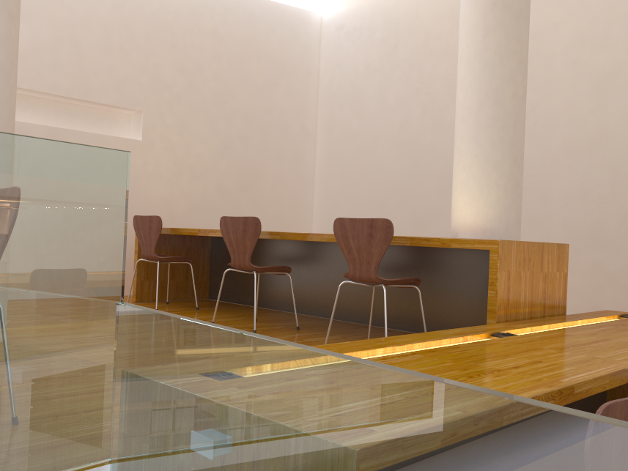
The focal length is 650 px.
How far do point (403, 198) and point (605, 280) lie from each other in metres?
2.07

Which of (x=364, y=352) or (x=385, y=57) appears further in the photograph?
(x=385, y=57)

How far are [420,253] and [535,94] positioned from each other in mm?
2268

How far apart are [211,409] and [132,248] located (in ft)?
15.4

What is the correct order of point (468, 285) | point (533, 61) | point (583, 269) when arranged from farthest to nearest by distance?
1. point (533, 61)
2. point (583, 269)
3. point (468, 285)

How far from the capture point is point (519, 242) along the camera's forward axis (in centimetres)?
314

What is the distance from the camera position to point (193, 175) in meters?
6.16

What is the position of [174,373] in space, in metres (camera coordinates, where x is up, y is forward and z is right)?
(-0.29, 1.37, -0.30)

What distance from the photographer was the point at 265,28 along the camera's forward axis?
677cm

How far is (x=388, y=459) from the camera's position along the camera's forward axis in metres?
0.92

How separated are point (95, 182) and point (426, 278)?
2.90 m

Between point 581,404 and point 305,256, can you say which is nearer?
point 581,404

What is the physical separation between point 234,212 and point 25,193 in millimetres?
5137

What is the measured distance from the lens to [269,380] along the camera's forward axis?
112 cm

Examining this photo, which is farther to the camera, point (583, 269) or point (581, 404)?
point (583, 269)

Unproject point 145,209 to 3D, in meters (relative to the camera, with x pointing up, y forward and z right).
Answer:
(0.23, 5.80, -1.52)

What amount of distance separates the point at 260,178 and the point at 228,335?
5622 mm

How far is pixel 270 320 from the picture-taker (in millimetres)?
4464

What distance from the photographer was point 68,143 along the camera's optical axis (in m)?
1.48

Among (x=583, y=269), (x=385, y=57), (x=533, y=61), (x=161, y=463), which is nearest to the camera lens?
(x=161, y=463)

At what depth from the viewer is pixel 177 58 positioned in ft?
19.7

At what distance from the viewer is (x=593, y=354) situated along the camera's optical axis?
2192 mm

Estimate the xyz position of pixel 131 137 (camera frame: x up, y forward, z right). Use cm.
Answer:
(90, 588, -166)
